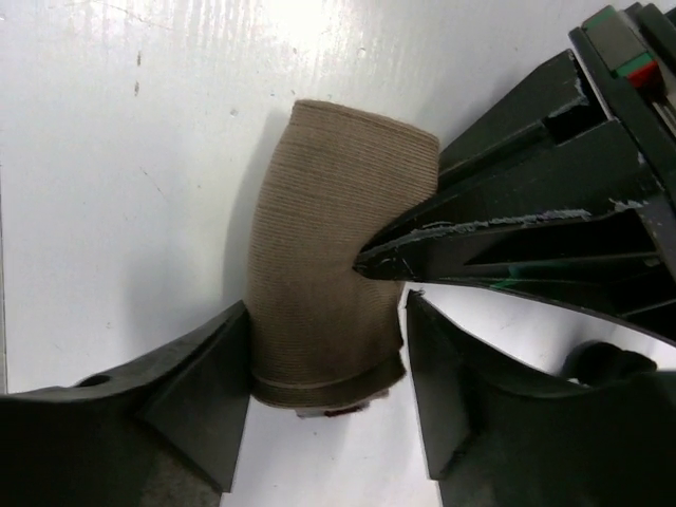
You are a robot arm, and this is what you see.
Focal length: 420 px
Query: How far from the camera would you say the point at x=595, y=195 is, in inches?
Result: 3.3 in
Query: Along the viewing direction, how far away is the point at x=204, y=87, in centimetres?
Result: 12.3 cm
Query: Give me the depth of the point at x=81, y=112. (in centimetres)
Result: 11.5 cm
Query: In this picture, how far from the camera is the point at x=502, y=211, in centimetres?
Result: 9.8 cm
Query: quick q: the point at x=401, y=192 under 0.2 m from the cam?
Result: yes
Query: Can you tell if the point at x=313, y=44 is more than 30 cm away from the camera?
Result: no
